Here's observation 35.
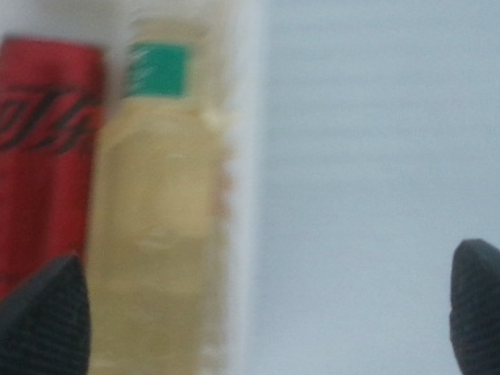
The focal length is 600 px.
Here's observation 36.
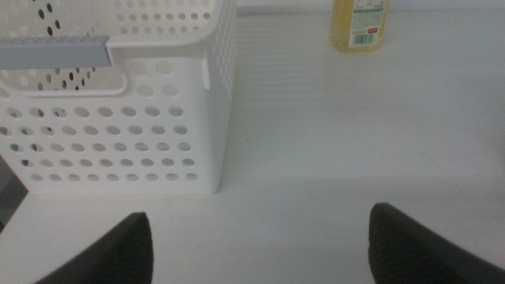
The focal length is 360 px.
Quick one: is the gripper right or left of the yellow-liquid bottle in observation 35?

right

